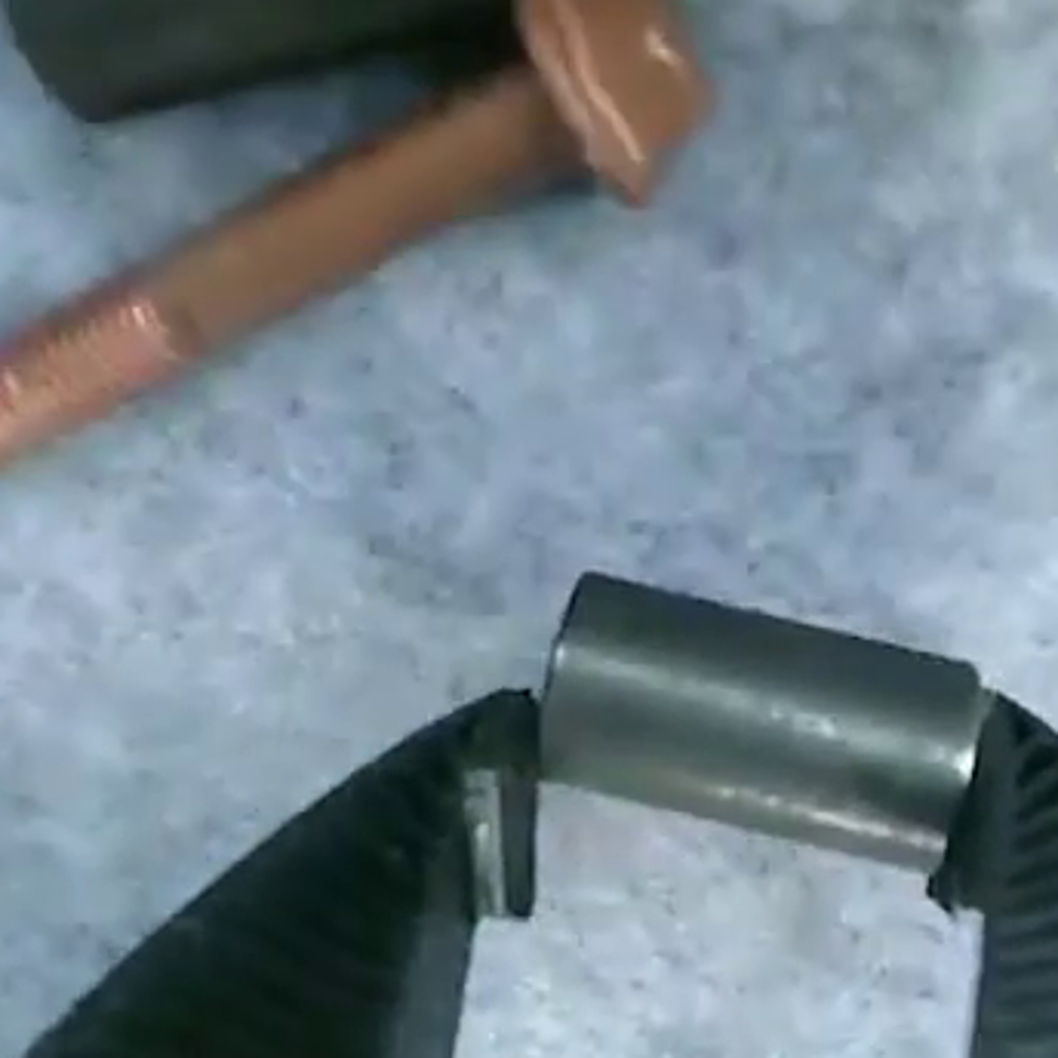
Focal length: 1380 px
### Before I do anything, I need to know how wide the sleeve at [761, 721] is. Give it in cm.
1.7cm

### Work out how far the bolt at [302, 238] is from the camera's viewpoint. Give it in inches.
4.4in

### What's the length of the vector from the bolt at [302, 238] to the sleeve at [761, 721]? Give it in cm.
5.3cm

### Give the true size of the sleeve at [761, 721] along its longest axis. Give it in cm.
3.5cm

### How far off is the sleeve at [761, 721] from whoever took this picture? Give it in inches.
4.3in

